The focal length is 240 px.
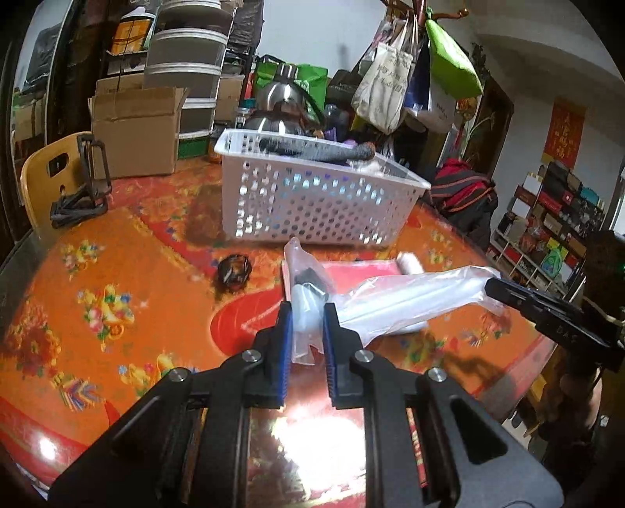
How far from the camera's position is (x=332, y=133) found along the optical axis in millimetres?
758

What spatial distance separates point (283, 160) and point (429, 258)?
31.0 cm

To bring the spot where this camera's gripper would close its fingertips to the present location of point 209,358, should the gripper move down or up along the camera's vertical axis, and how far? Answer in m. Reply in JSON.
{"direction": "down", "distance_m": 0.058}

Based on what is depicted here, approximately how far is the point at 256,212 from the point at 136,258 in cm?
16.2

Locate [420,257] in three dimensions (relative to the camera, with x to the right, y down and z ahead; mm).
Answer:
(199, 19, 387)

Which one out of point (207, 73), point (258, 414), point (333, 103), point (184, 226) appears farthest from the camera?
point (333, 103)

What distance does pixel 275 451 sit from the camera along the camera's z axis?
12.0 centimetres

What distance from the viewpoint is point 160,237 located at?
281 mm

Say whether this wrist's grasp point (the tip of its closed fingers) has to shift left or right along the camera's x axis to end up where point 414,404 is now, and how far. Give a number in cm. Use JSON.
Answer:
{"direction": "right", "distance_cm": 3.5}

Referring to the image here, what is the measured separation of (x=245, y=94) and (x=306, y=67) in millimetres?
342

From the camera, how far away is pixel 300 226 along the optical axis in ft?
1.00

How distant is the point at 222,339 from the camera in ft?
0.62

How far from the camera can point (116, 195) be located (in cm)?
34.5

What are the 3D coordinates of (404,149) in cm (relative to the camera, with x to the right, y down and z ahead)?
(48.1, -47.7, 104.8)

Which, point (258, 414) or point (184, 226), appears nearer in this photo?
point (258, 414)

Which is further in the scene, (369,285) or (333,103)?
(333,103)

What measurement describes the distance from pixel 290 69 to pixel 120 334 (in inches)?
23.73

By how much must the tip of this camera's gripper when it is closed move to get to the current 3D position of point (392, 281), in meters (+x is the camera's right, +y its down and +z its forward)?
(0.062, -0.010, 0.032)

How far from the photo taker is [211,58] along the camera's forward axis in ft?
1.50

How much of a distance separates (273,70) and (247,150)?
91.3 cm

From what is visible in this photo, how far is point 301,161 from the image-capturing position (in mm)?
246

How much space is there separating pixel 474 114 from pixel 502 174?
3.567ft

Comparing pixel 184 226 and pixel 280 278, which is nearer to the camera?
pixel 280 278

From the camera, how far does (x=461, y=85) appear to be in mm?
651

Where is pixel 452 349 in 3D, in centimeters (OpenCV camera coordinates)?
(17.2, 12.1, 22.5)

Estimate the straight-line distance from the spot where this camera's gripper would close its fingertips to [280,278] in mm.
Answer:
147

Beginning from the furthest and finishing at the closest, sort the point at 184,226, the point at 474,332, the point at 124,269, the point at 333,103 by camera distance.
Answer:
the point at 333,103, the point at 184,226, the point at 474,332, the point at 124,269
